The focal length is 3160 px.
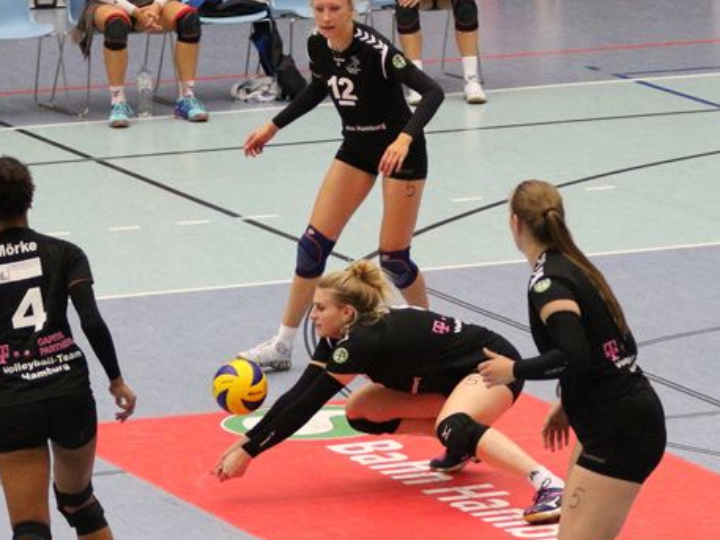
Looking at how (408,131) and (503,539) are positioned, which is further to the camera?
(408,131)

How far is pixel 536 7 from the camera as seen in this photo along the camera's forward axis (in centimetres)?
3042

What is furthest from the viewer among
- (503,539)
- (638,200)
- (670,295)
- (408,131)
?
(638,200)

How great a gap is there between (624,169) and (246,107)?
13.4 ft

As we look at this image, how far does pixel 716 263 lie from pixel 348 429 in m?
4.35

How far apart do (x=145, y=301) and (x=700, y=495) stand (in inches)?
198

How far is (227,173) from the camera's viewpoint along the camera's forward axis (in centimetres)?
2067

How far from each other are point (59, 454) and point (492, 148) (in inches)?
470

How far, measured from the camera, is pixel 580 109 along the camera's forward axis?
23607 mm

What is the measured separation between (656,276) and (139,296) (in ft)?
9.13

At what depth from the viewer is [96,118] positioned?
23.2m

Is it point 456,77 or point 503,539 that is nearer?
point 503,539

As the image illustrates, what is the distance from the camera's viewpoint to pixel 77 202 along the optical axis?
19508 mm

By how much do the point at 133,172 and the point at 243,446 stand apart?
896 centimetres

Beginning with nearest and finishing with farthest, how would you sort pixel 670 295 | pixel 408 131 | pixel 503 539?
1. pixel 503 539
2. pixel 408 131
3. pixel 670 295

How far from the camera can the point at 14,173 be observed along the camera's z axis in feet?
31.7

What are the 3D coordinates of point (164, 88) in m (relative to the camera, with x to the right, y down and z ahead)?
(-1.54, -1.43, 24.99)

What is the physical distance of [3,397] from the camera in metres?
9.73

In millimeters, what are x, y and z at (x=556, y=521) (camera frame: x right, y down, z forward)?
(721, 922, 11572)

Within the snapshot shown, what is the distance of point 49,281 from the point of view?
9.75 m

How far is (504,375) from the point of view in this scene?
9445 mm

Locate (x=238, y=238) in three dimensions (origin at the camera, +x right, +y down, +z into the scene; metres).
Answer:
(-0.70, -0.18, 18.32)
